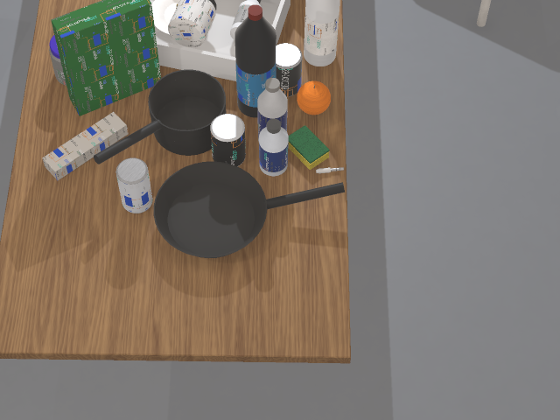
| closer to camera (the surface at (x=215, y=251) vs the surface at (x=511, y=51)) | the surface at (x=215, y=251) |
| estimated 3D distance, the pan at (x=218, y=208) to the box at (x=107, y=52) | 41 cm |
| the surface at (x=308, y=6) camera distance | 253 cm |
